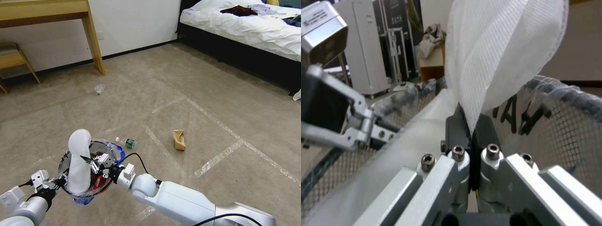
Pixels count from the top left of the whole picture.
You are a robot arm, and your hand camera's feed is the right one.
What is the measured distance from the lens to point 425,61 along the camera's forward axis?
72.85 inches

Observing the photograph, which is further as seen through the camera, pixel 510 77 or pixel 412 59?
pixel 412 59

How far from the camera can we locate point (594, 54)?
4.561ft

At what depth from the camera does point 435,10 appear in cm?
215.9

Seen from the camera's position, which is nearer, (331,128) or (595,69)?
(331,128)

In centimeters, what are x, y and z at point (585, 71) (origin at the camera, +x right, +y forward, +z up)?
(126.4, 144.4, 30.1)

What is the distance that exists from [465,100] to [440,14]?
7.449ft

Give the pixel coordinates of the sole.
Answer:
(502, 47)

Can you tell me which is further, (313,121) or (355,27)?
(355,27)

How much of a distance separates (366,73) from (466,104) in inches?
97.07

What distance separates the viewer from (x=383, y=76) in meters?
2.396

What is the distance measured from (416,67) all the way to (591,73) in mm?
2640

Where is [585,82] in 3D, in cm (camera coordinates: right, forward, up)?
(127.8, 145.6, 22.3)

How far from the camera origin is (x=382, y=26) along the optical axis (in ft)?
10.457

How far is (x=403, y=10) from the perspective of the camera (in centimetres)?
289.4

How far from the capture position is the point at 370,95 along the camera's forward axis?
2.274 m

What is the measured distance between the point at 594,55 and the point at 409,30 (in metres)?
2.737

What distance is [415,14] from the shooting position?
2.872m
